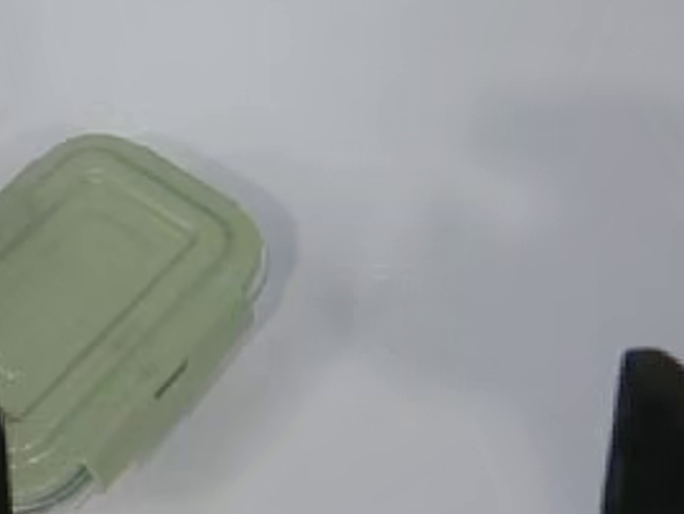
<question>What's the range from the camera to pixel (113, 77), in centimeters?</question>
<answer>Maybe 57 cm.</answer>
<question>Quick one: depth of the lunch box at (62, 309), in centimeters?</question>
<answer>The depth is 43 cm.</answer>
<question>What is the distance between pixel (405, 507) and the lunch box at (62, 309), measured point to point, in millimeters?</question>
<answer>approx 142 mm</answer>
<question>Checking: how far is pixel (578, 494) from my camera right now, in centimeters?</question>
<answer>I'd estimate 46 cm.</answer>
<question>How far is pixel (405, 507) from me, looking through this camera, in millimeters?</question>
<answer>Roughly 458 mm from the viewpoint.</answer>
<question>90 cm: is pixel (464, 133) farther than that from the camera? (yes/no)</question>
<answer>no</answer>
